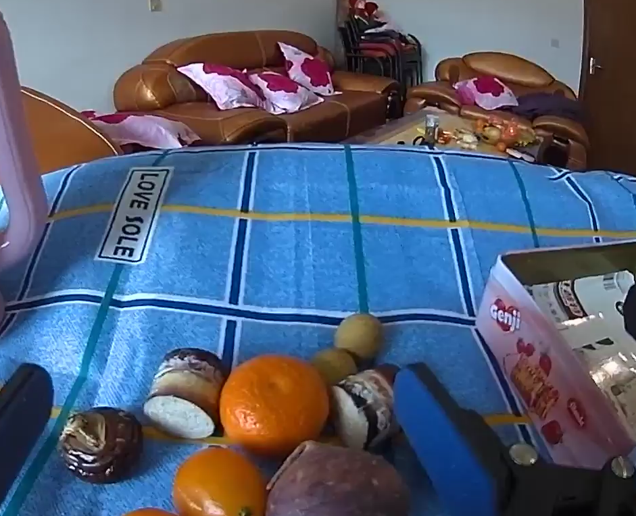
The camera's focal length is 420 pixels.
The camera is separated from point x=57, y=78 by 173.8 cm.
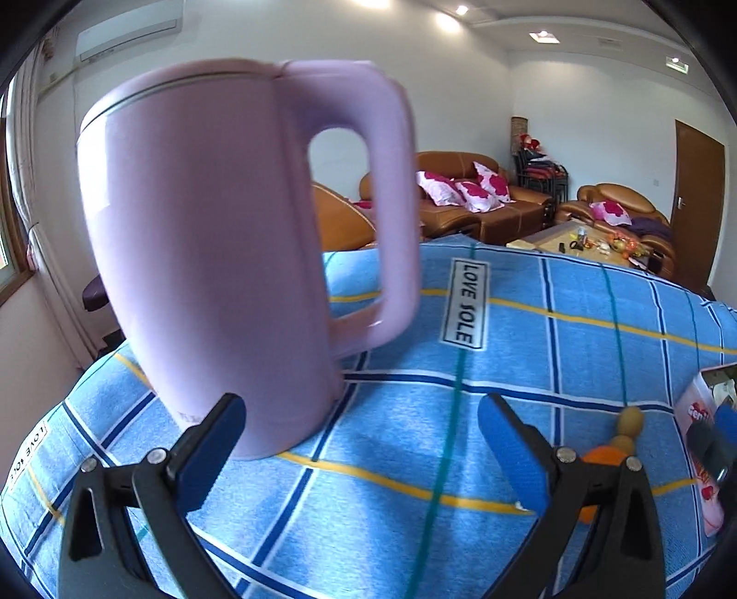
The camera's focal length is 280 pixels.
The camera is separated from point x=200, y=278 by 10.0 cm.
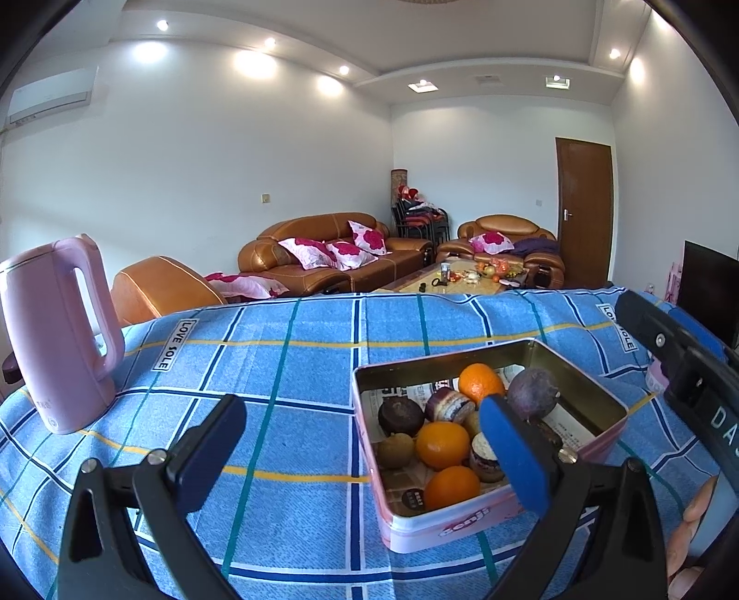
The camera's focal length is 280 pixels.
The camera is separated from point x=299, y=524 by 14.2 cm.
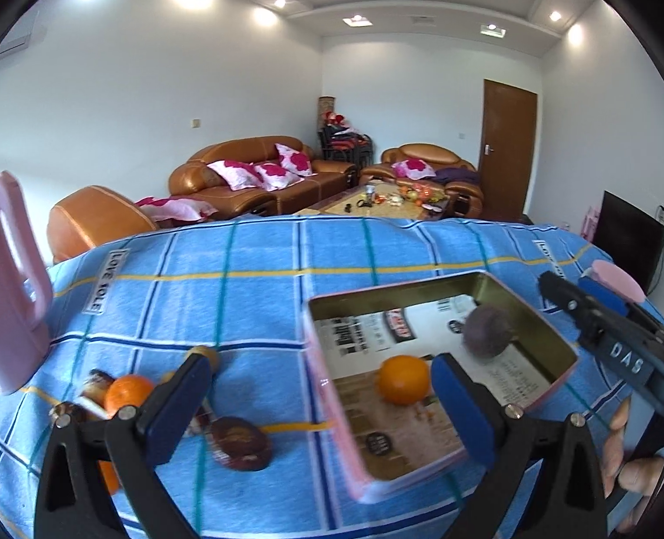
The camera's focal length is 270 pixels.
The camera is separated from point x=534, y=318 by 19.2 cm.
